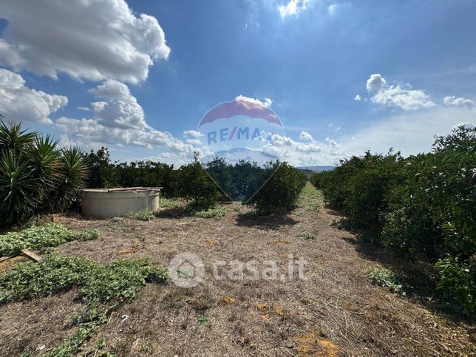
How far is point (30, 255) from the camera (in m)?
3.71
